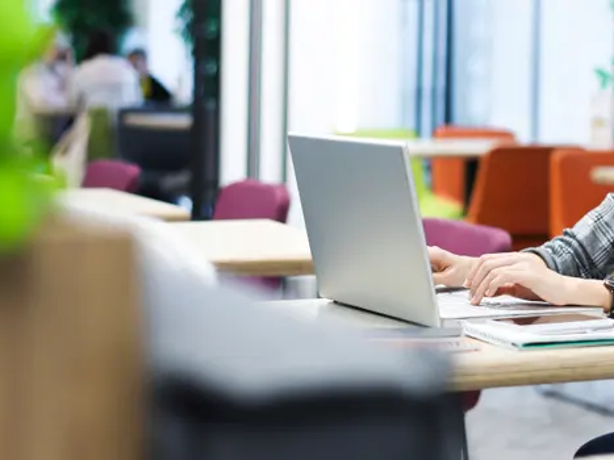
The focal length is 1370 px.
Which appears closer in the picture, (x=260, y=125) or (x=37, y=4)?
(x=37, y=4)

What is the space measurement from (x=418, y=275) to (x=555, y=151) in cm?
376

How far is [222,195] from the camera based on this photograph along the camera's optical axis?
4.08 m

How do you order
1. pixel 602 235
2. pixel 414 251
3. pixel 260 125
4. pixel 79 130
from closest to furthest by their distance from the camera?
pixel 414 251 < pixel 602 235 < pixel 260 125 < pixel 79 130

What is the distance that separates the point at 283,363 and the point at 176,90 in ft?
36.6

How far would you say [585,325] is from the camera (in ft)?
5.79

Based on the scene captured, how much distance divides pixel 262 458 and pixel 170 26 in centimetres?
1220

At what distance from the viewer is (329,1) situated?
6.18 m

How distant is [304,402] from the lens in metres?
0.44

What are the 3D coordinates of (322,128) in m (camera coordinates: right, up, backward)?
(0.07, 0.46, -6.24)

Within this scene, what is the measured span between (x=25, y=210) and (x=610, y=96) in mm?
6715

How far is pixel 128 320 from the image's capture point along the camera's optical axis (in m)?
0.45

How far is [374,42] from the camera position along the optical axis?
34.5ft

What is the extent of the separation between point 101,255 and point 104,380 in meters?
0.04

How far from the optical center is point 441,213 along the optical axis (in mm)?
6017

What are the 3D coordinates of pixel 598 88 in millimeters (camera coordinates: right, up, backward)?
(1908, 926, -8843)

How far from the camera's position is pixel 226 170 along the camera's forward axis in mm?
6490

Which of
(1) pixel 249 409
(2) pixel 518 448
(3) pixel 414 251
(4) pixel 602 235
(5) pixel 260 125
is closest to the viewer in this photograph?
(1) pixel 249 409

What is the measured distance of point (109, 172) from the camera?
16.8 ft

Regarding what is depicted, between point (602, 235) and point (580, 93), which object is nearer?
point (602, 235)

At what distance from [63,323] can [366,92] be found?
9889 millimetres

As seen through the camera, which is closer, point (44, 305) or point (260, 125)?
point (44, 305)

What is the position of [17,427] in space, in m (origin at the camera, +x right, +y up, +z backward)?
(-0.10, -0.07, -0.46)
